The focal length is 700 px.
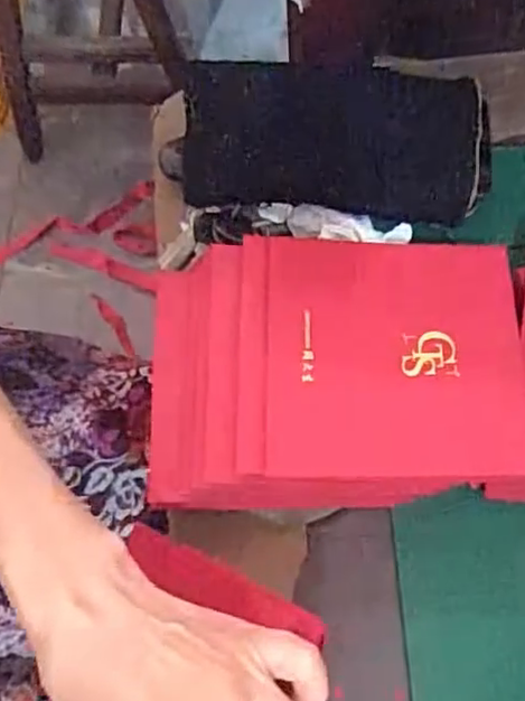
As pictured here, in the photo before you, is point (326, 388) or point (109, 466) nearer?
point (326, 388)

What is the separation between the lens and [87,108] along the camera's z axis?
41.98 inches

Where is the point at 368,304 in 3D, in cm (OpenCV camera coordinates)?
(6.0, -2.5, 38.7)

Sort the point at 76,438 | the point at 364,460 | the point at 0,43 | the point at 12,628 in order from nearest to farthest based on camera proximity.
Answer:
the point at 364,460, the point at 12,628, the point at 76,438, the point at 0,43

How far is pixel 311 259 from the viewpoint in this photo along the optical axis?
0.400 metres

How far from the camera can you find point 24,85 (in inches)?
42.03

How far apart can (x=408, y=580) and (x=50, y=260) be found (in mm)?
801

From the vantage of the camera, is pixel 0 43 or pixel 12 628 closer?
pixel 12 628

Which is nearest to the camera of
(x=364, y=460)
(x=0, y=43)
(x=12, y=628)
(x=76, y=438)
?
(x=364, y=460)

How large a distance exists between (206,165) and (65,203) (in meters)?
0.716

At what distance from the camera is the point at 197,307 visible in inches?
15.93

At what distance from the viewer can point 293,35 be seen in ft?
1.792

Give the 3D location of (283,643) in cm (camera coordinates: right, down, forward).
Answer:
(1.0, 12.1, 28.7)

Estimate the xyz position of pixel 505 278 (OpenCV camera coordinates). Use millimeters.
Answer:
(140, -41, 392)

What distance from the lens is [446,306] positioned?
0.386 meters

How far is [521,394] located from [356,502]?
108 millimetres

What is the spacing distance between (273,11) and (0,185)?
0.563m

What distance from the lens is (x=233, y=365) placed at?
1.261ft

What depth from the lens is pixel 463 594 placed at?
37.2 centimetres

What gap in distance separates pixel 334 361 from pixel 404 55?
296 millimetres

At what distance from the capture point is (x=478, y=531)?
1.246ft

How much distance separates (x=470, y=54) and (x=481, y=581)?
0.384m

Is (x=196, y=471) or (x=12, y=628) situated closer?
(x=196, y=471)
